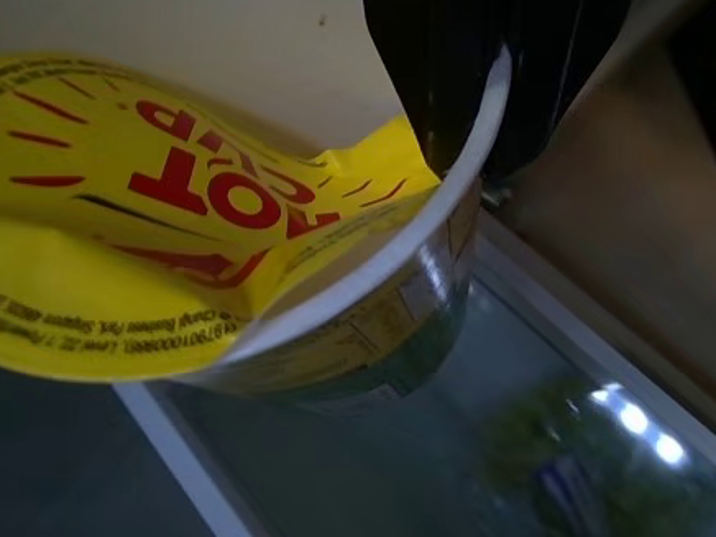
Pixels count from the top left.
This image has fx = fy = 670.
* **closer: the surface at [460, 163] or the cup at [209, 199]:** surface at [460, 163]
* **the surface at [99, 276] z-depth (cm):** 7.3
* **greater camera distance (the surface at [183, 294], the surface at [191, 4]):** surface at [191, 4]
* **nearest pick (the surface at [255, 201], the surface at [454, 133]):** surface at [454, 133]
* **distance the surface at [255, 201] to the cup at [209, 199] (cm):** 1.7
* **distance from camera to the surface at [238, 30] (cm):** 13.4
* **d(the surface at [99, 276], the surface at [191, 4]) (cm):** 7.5
